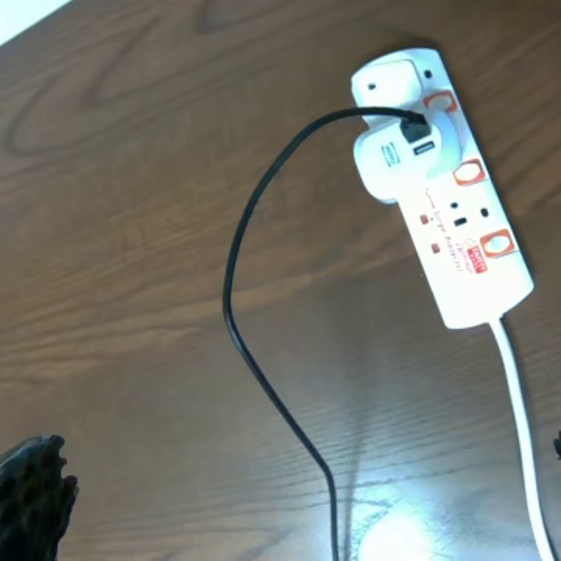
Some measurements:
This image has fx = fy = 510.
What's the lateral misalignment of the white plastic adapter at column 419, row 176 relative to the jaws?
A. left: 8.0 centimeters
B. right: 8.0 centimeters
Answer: B. right: 8.0 centimeters
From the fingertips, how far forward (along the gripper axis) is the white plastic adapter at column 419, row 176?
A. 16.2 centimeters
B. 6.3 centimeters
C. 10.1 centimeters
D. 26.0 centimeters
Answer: D. 26.0 centimeters
